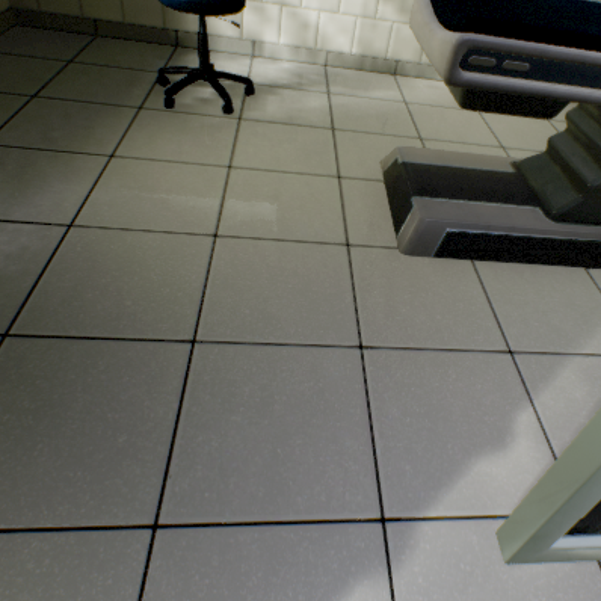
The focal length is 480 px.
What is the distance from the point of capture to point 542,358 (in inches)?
60.7

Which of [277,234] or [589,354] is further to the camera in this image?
[277,234]

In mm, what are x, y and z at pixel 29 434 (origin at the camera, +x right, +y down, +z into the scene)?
(-628, 302, 1264)

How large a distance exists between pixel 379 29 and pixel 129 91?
168 centimetres

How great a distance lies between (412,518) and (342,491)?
0.18 metres

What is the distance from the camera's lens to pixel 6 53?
2.78 meters

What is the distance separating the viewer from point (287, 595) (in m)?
1.06

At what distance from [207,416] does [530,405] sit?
3.03 ft

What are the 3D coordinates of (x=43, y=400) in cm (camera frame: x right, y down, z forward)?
(-63, 24, 132)

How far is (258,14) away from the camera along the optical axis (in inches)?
119

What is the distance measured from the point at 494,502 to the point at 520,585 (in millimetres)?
174

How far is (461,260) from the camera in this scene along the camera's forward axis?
6.10ft

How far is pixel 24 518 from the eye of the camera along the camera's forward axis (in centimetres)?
114

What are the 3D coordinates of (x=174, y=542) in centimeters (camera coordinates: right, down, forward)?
(-25, 50, 112)

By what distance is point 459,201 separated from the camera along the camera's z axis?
1908 mm

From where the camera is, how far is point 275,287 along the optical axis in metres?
1.67

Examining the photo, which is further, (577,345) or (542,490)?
(577,345)

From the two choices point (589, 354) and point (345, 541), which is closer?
point (345, 541)

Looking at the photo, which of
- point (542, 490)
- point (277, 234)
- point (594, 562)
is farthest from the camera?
point (277, 234)

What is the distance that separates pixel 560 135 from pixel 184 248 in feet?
5.65

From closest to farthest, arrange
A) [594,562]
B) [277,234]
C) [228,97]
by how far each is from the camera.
[594,562], [277,234], [228,97]

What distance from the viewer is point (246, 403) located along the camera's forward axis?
4.45 ft

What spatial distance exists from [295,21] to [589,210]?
2.27 metres
